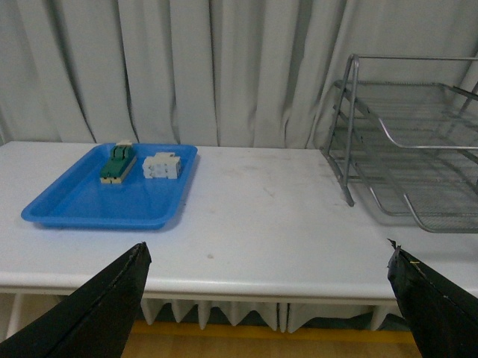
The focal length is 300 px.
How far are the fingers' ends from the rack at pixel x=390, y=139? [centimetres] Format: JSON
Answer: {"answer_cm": 43.5}
